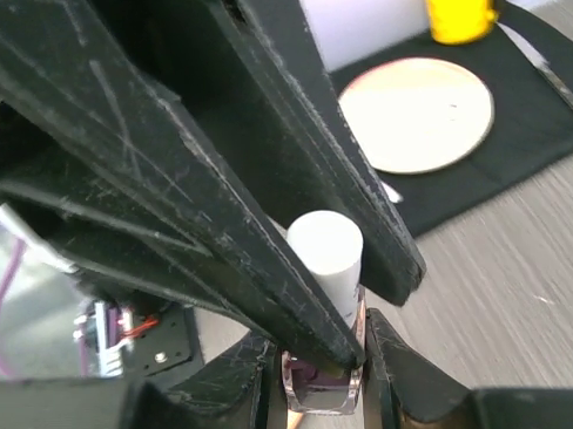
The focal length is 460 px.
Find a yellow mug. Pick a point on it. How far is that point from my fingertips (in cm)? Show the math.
Where the fingertips would meet: pixel (327, 317), depth ≈ 14.9 cm
Yellow mug: pixel (460, 13), depth ≈ 65.1 cm
Ahead = object depth − fingertip depth = 65.1 − 14.9 = 50.2 cm
Right of the fingertips ≈ 18.0 cm
Down from the fingertips ≈ -37.3 cm
Straight-line distance = √(ahead² + right² + down²) = √(50.2² + 18.0² + (-37.3)²) = 65.1 cm
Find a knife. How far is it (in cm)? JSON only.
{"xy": [534, 56], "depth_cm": 64.0}
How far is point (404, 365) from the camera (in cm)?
9.4
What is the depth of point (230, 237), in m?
0.078
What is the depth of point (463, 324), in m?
0.493
